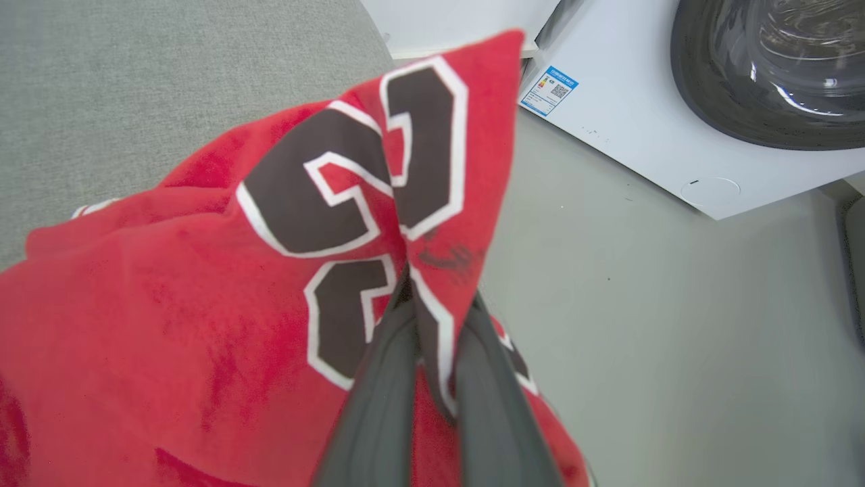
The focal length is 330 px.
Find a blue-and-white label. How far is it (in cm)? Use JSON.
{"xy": [554, 85], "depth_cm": 71.4}
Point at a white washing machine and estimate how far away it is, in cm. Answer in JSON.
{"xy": [707, 88], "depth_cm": 55.9}
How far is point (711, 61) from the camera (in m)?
0.52
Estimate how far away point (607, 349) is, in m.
0.69
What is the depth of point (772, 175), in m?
0.73
